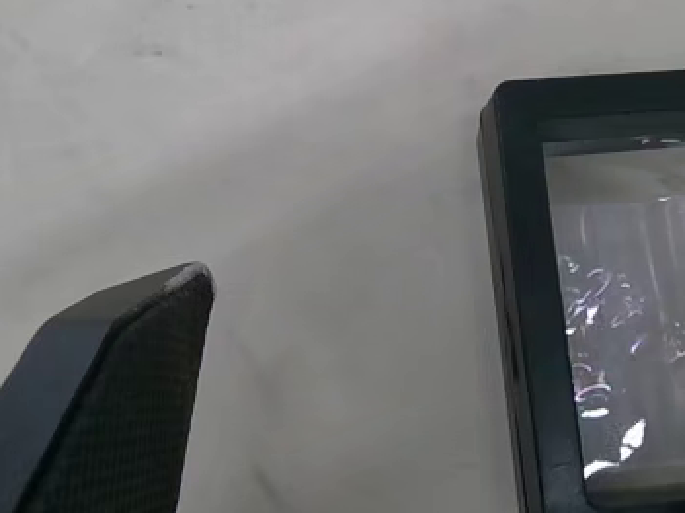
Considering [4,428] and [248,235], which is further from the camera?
[248,235]

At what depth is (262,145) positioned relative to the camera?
0.13 m

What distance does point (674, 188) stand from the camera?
0.389 ft

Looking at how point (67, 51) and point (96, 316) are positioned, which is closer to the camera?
point (96, 316)

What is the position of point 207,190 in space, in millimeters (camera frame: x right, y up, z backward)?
(-23, 11, -131)

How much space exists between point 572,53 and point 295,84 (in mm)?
50

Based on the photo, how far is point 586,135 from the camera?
0.12m

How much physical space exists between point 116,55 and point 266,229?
0.138 ft

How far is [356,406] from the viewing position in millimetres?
121

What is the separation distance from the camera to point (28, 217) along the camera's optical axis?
132 mm

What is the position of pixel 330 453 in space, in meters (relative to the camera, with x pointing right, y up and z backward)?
(-0.002, -0.031, -0.119)

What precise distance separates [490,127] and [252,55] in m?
0.04

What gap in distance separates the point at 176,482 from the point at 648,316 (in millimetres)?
70

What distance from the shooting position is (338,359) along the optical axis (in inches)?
4.83

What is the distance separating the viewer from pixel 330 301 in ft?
0.41

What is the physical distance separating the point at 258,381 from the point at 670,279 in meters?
0.07

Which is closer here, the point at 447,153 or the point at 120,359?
the point at 120,359

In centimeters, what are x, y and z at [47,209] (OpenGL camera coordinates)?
(-4.9, 0.8, -13.2)

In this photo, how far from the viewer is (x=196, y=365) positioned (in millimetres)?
99

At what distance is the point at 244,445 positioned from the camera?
120 millimetres
